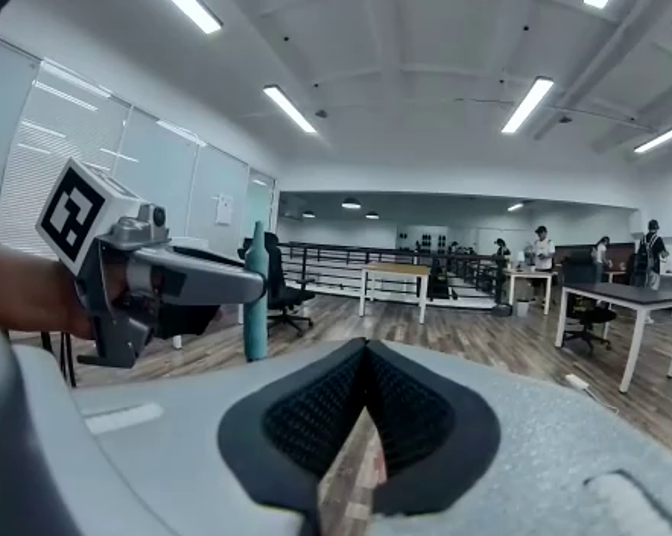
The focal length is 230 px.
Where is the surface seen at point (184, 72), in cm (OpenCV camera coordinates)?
(-212.5, -247.4, 215.6)

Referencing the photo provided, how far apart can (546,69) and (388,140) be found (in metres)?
2.860

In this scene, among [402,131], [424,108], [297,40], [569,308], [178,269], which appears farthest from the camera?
[402,131]

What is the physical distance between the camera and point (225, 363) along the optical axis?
1.844 m

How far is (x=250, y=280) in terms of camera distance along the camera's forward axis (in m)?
0.169

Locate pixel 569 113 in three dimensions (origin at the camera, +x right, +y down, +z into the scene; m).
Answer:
(3.045, -1.956, 1.673)

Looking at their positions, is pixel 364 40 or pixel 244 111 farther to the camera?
pixel 244 111

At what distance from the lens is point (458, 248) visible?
15.251ft

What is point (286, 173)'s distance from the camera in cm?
459.6

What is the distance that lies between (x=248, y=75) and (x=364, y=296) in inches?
148.10

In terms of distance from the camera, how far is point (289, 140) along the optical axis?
14.650 feet

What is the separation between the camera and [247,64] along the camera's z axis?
7.931ft

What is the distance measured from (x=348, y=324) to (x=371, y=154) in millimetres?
3086

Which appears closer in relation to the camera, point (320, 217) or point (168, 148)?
point (168, 148)

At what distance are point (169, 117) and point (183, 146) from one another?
16.15 inches

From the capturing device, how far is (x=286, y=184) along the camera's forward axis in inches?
181.76

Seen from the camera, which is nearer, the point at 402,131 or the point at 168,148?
the point at 168,148

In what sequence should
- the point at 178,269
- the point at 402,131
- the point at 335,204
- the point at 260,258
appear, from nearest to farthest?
the point at 178,269 → the point at 260,258 → the point at 402,131 → the point at 335,204

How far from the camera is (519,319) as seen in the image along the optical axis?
296.0 centimetres

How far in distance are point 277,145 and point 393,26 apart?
316.1 centimetres

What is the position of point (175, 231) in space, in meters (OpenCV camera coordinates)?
(-2.068, -0.407, 2.683)

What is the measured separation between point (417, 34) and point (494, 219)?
4143mm

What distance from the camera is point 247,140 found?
11.575 ft
